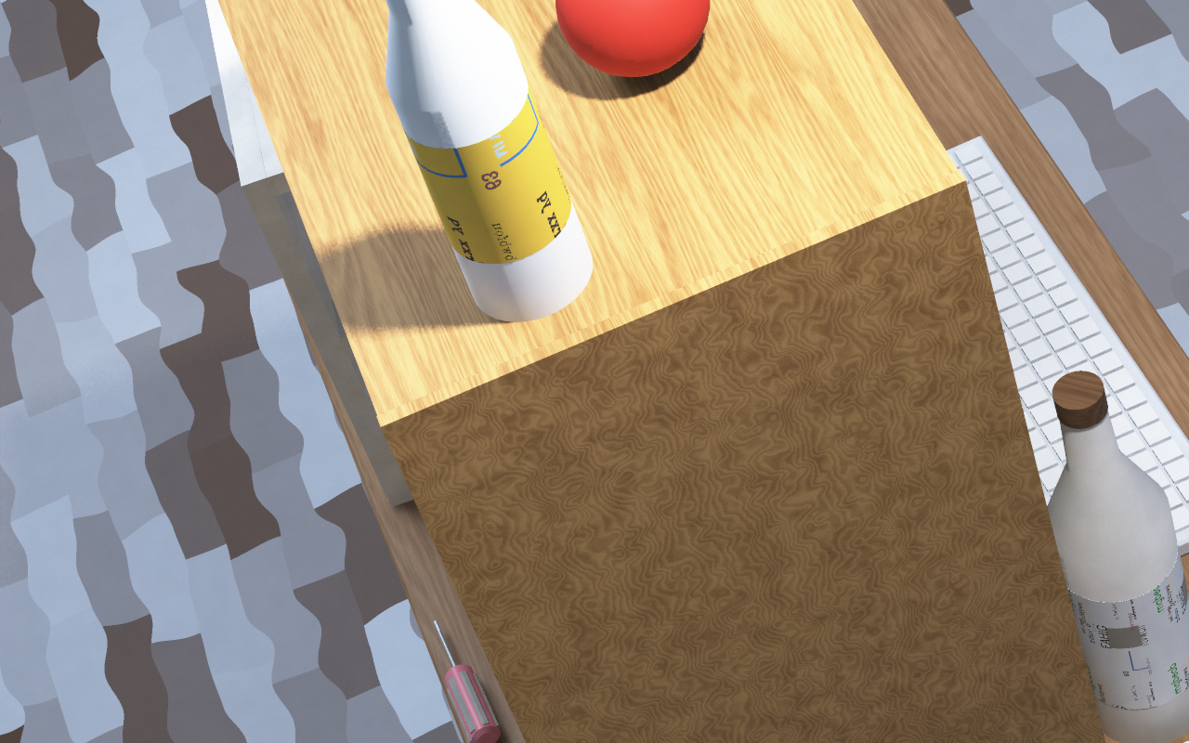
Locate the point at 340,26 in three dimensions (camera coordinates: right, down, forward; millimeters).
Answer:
(-133, -181, 1743)

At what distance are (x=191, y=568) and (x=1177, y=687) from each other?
1844 millimetres

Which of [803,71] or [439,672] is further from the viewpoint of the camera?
[439,672]

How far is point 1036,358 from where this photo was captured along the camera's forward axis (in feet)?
7.643

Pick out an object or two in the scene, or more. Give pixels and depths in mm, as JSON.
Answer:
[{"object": "bottle", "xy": [1120, 573], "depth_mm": 1981}]

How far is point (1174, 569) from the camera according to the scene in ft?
6.595

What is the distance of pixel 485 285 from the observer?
154.8 centimetres

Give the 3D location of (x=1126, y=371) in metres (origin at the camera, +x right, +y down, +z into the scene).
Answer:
(0.368, 0.000, 2.300)

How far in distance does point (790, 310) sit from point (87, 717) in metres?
2.186

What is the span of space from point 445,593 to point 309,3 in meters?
0.683

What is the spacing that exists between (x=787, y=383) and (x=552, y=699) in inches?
8.74

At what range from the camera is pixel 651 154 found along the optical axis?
1614mm

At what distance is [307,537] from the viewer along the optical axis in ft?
12.180

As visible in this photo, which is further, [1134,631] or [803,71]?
[1134,631]

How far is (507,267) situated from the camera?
153.3 cm

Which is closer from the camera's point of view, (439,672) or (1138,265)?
(439,672)

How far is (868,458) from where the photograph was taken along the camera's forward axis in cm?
165.0

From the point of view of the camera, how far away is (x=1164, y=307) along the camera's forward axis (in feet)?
11.855
